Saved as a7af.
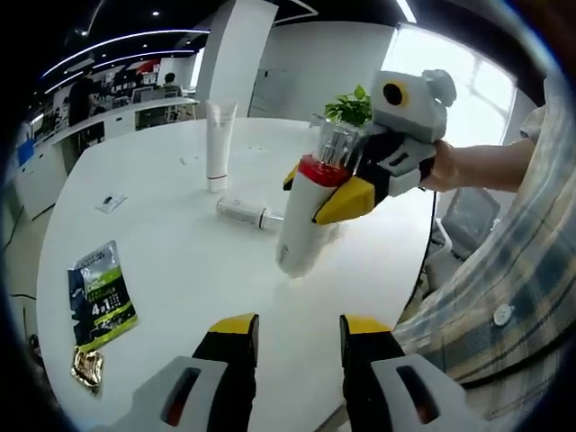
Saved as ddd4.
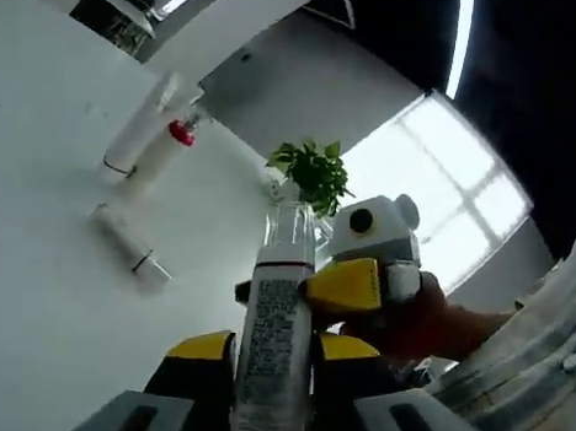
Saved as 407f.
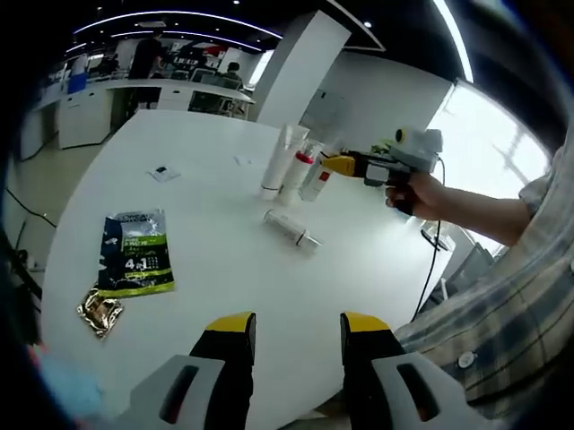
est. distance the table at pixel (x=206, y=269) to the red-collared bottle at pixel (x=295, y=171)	11 inches.
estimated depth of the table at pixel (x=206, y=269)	10 inches.
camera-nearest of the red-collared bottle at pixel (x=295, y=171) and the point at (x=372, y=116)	The red-collared bottle at pixel (x=295, y=171).
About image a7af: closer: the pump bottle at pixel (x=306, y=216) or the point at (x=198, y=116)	The pump bottle at pixel (x=306, y=216).
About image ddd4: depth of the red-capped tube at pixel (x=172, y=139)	12 inches.
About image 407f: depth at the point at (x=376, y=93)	87 inches.
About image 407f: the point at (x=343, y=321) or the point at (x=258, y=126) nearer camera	The point at (x=343, y=321).
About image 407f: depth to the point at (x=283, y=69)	74 inches.
